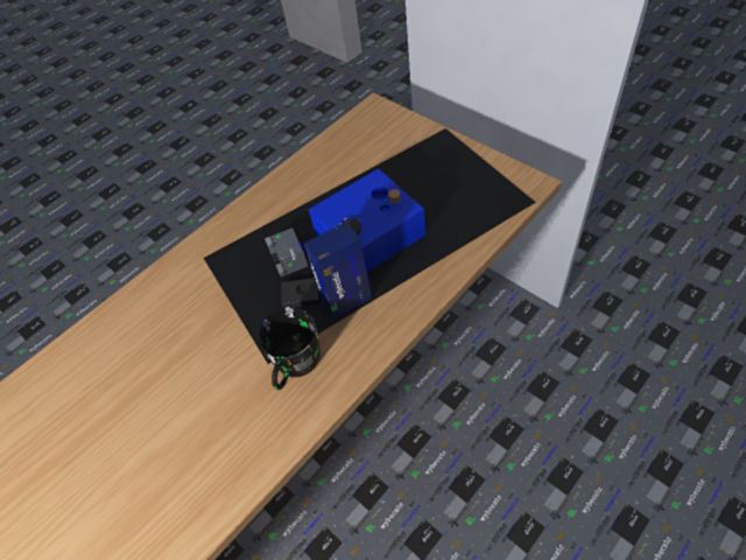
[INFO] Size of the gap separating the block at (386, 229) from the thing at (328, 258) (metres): 0.009 m
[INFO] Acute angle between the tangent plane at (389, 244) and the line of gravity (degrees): 0°
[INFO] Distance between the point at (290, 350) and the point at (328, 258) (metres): 0.200 m
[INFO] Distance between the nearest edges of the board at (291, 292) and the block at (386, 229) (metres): 0.060 m
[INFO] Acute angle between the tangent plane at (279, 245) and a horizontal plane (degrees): 0°
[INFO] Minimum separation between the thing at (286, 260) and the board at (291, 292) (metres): 0.026 m
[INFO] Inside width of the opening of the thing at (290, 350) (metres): 0.095 m
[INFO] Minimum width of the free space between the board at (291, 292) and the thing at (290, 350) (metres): 0.063 m
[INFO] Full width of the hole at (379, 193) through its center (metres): 0.035 m
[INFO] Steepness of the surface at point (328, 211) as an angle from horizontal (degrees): 0°
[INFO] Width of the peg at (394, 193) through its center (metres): 0.022 m
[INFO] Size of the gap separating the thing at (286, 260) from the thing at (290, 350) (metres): 0.138 m
